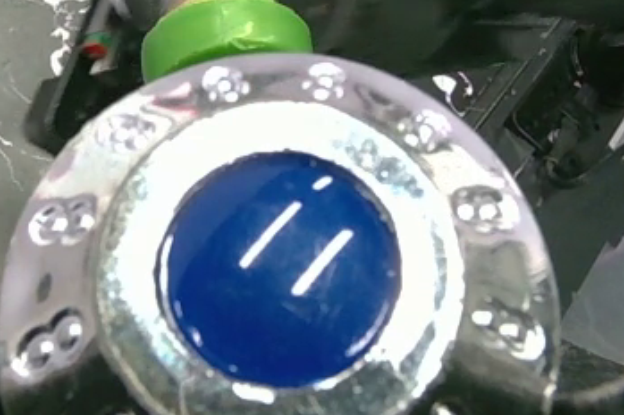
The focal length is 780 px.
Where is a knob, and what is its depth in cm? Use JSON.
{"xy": [274, 338], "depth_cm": 6.2}
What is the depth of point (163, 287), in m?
0.064
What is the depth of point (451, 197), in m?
0.071
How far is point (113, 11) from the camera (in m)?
0.246
